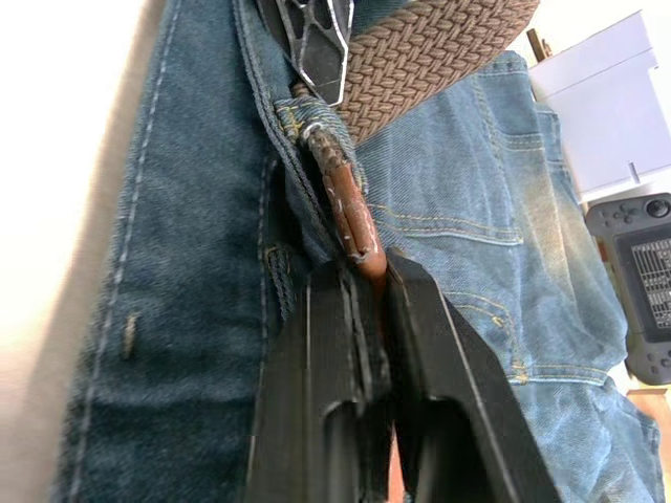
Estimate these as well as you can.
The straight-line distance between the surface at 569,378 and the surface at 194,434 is 23.3 cm.
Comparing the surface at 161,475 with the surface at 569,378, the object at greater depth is the surface at 569,378.
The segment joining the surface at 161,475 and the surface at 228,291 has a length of 3.8 cm.
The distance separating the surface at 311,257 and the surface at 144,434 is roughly 5.8 cm.
